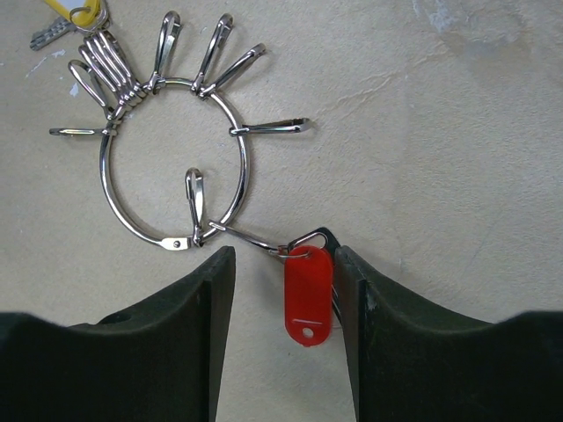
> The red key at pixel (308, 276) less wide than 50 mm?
yes
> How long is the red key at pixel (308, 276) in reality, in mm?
Somewhere around 49 mm.
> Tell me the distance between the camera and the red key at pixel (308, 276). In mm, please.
It's 157 mm away.
